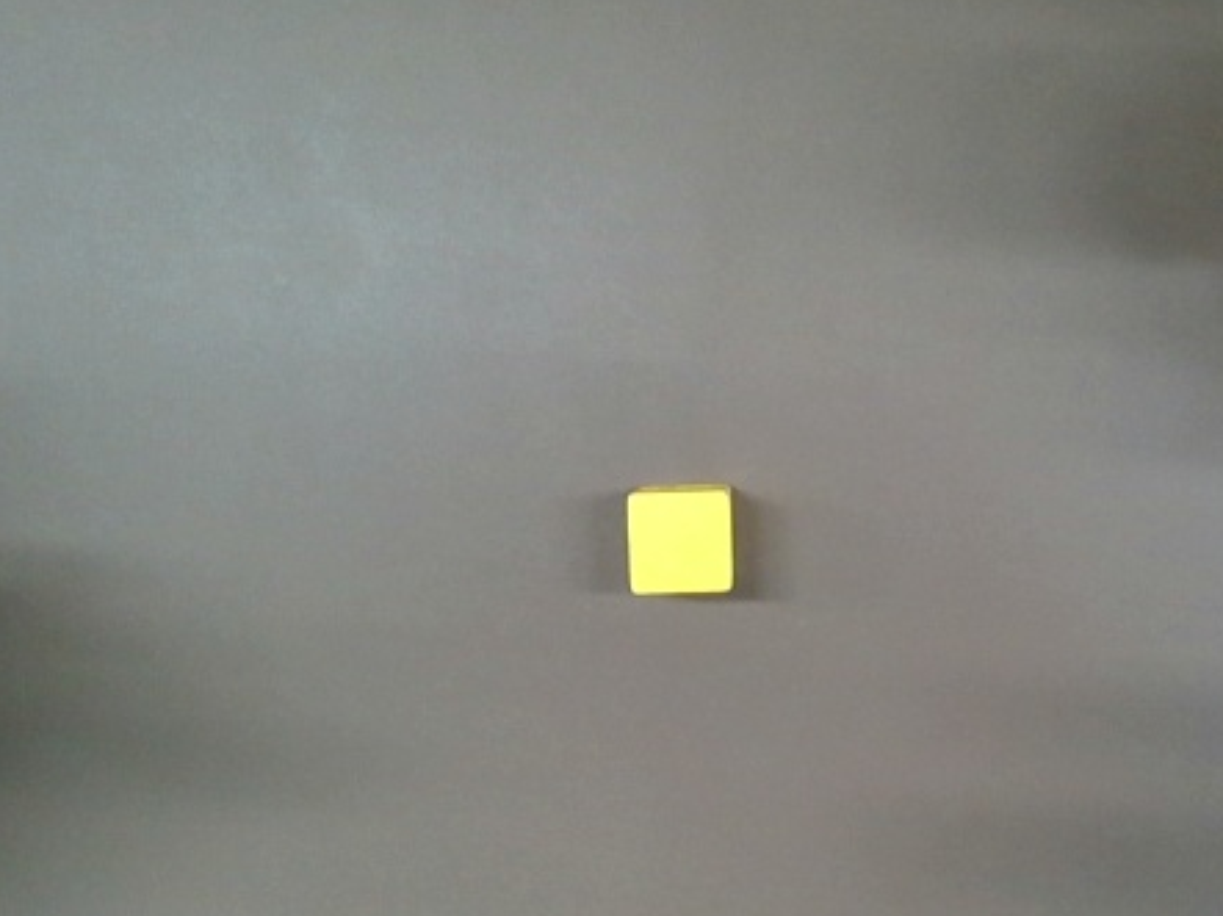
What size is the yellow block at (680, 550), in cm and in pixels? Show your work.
Physical span ≈ 5.1 cm
Edges: (680, 488), (680, 593)
Apparent span = 593 - 488 = 105 px
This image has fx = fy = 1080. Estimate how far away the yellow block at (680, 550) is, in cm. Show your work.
Depth = focal length * physical span / apparent span = 1080 * 5.1 / 105 = 52.5 cm
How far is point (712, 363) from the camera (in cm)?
55.3
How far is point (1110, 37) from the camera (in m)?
0.521
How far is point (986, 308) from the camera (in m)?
0.545
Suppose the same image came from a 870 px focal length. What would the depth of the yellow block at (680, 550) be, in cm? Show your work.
Depth = focal length * physical span / apparent span = 870 * 5.1 / 105 = 42.3 cm
